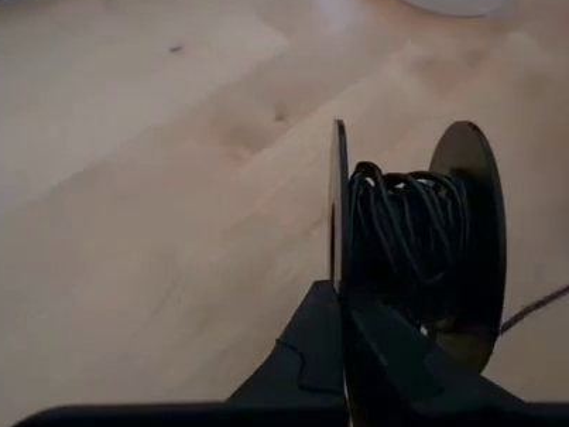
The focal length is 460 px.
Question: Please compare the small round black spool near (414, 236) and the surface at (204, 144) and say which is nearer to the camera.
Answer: the small round black spool near (414, 236)

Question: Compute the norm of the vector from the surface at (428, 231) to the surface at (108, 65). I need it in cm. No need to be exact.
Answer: 19 cm

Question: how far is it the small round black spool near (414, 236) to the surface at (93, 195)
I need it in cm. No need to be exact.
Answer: 13 cm

